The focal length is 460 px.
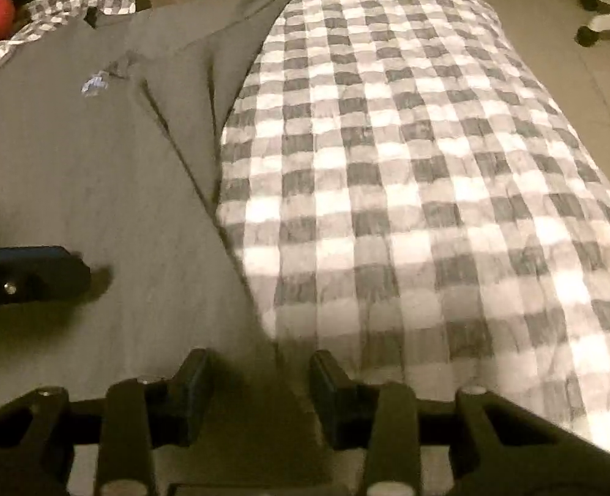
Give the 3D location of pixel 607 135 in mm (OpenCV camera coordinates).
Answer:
(643, -234, 780)

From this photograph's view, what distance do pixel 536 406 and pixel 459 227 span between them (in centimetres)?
8.5

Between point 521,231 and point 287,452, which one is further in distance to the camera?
point 521,231

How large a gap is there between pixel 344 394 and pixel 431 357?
6.9 centimetres

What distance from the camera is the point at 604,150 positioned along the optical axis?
0.757 metres

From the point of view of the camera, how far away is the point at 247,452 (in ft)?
0.474

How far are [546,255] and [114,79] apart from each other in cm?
33.1

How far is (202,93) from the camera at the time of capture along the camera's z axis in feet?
0.929

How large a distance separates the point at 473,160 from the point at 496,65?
113mm

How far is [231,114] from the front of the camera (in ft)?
0.885

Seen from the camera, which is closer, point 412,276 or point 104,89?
point 412,276

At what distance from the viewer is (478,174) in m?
0.211

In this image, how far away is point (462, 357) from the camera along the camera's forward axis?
15.7 centimetres

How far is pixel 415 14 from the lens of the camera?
0.332 meters

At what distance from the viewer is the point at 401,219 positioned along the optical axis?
20.2 cm

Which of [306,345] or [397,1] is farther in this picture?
[397,1]

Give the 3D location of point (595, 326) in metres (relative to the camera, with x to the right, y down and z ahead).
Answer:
(0.118, 0.031, 0.154)
